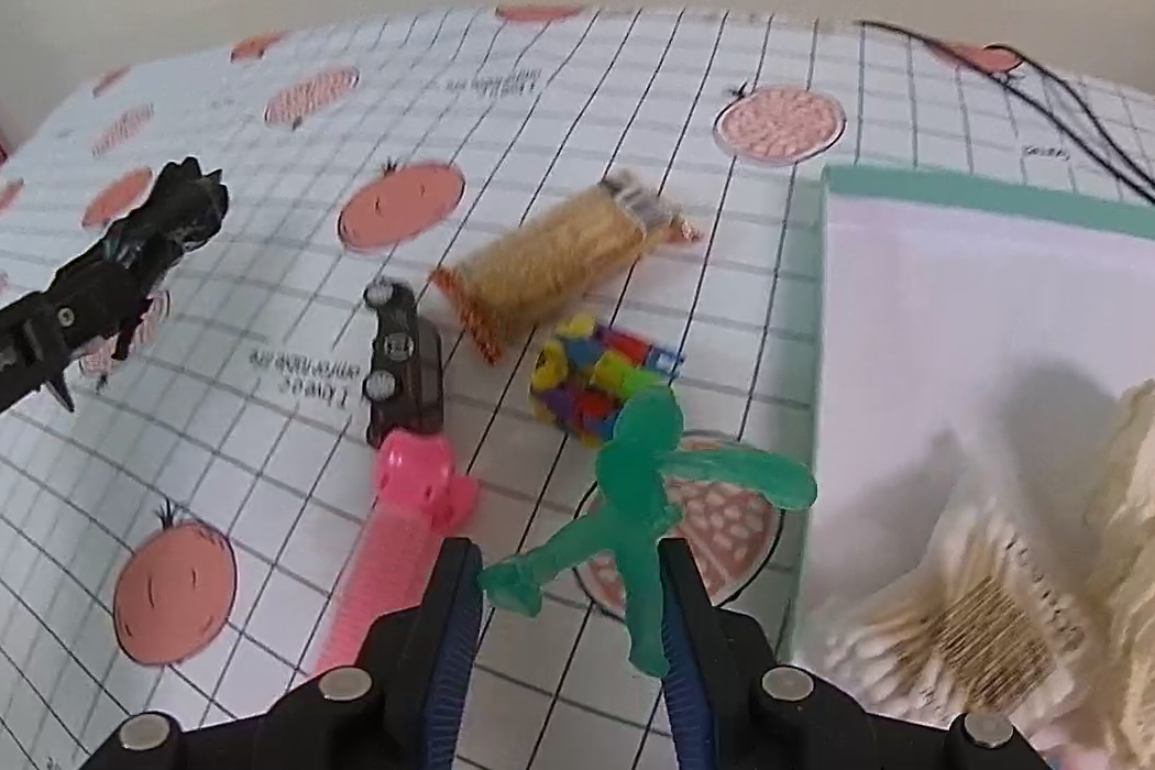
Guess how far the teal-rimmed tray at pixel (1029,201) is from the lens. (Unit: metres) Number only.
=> 0.221
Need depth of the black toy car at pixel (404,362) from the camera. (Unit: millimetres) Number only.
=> 234
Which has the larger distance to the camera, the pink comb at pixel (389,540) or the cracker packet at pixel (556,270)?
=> cracker packet
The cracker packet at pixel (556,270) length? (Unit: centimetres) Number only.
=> 9.3
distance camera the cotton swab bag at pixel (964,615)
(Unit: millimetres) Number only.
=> 141
